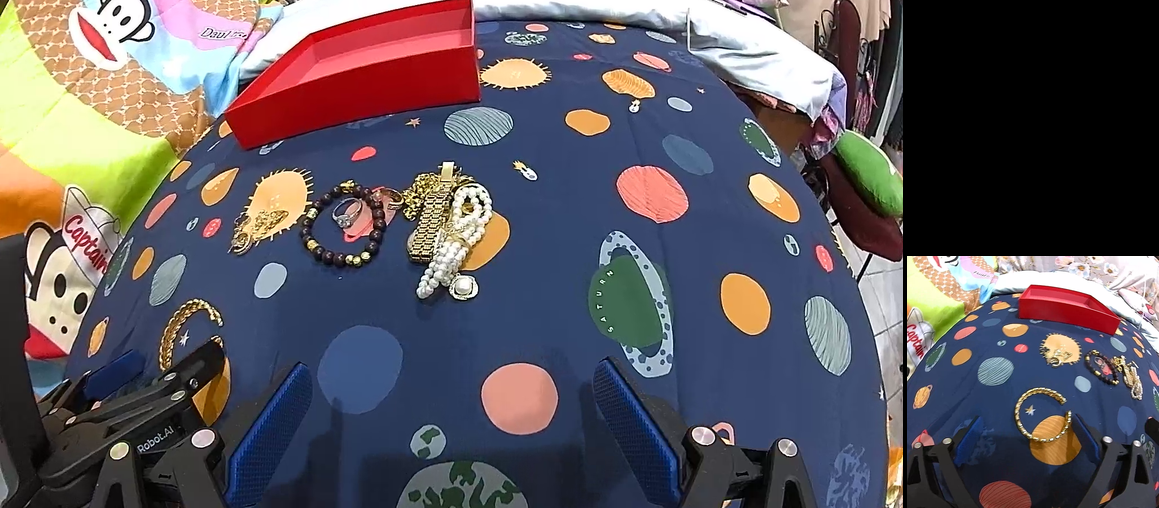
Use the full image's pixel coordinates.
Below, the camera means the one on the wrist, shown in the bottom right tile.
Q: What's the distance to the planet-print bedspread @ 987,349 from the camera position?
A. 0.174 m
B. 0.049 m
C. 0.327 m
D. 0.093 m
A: A
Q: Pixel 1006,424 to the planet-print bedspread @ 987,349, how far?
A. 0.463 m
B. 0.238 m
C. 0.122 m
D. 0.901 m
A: C
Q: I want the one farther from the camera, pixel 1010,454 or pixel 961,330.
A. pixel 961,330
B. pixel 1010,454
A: A
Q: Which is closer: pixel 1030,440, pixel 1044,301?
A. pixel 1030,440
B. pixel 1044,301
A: A
